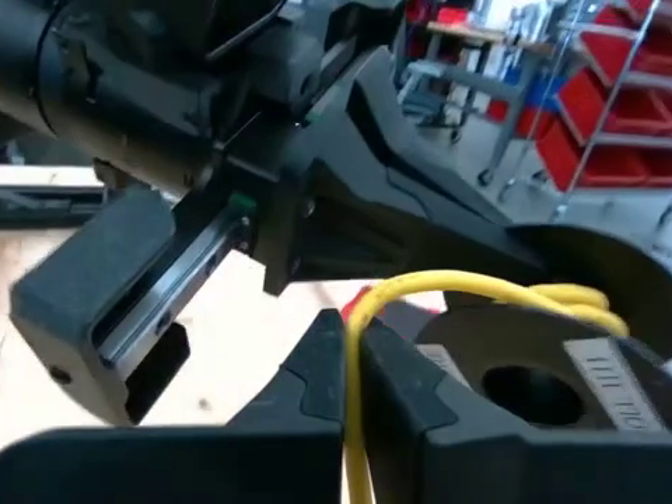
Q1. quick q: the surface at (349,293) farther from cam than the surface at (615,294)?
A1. yes

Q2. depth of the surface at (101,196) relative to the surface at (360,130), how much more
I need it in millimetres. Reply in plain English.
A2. Relative to the camera, the surface at (101,196) is deeper than the surface at (360,130) by 378 mm.

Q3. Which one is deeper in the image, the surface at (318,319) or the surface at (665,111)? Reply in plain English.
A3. In this photo, of the surface at (665,111) and the surface at (318,319), the more distant one is the surface at (665,111).

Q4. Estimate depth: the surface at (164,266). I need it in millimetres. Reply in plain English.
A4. The camera is separated from the surface at (164,266) by 103 mm.

